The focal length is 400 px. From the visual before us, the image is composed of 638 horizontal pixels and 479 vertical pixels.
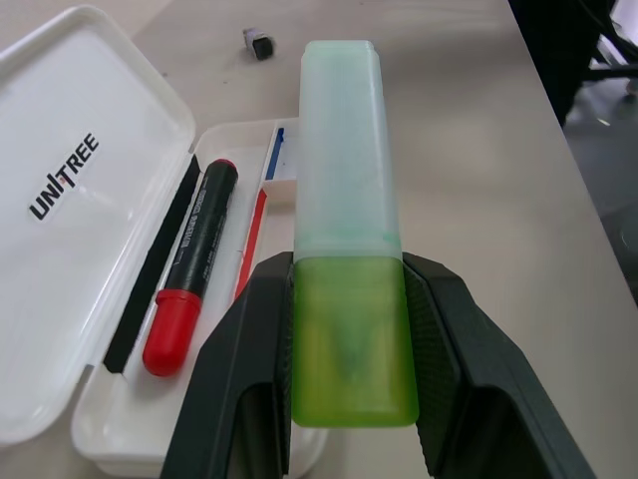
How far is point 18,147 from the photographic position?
0.495 ft

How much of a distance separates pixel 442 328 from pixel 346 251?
0.030m

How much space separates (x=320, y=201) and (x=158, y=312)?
0.096m

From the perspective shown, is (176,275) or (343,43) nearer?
(343,43)

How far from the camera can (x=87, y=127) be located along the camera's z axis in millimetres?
182

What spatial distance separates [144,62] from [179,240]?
11.3 centimetres

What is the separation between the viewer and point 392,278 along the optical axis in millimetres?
86

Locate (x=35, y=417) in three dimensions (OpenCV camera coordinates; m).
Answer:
(-0.091, 0.057, 0.126)

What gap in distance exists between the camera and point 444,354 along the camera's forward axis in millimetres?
63

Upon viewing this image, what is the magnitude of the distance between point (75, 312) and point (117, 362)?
0.025 metres

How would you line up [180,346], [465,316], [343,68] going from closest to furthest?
[465,316]
[343,68]
[180,346]

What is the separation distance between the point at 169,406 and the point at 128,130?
0.464ft

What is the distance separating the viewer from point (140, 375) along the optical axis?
0.152m

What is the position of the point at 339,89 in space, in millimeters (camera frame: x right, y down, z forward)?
(6, -44, 115)

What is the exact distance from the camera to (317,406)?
0.248ft

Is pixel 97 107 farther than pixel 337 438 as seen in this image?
Yes

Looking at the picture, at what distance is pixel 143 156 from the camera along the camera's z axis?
0.687 ft

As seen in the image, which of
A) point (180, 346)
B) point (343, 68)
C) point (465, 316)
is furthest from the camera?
point (180, 346)

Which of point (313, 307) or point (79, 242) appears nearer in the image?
point (313, 307)

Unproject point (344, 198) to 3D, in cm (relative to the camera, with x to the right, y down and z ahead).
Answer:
(0.6, -1.1, 9.7)

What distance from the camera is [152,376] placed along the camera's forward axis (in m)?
0.151

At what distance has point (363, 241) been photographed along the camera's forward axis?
9.1 cm

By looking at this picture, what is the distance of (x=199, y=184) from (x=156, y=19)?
0.377 meters
